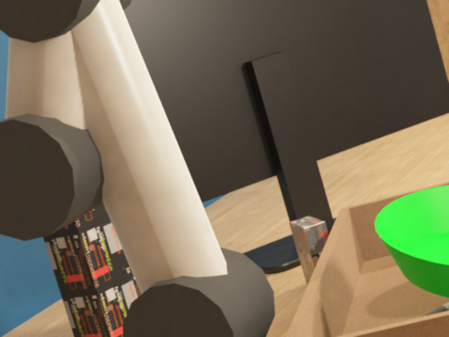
Question: Work out which of point (41, 34) and point (22, 306) is closer to the camera.
Answer: point (41, 34)

Question: From where this photo was taken, how far away is point (205, 57), in feet? Just the number.
Answer: 6.1

Question: Relative to point (272, 304), how far back does point (48, 277) sit, in feet? Just the number.
Answer: 2.5

Question: Estimate depth: the monitor @ (286, 90). Use feet. Just the number.
Answer: 6.2

Question: How far does point (258, 186) lie from the point of view of this shot, in feet? Just the number.
Answer: 8.7

